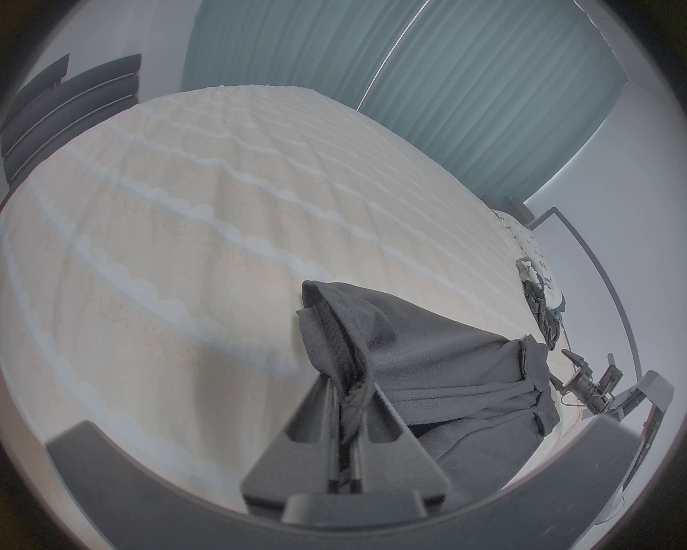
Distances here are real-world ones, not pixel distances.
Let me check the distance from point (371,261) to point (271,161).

approximately 7.3 inches

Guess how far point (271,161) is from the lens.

approximately 8.3 inches

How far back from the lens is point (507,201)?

approximately 52.3 inches

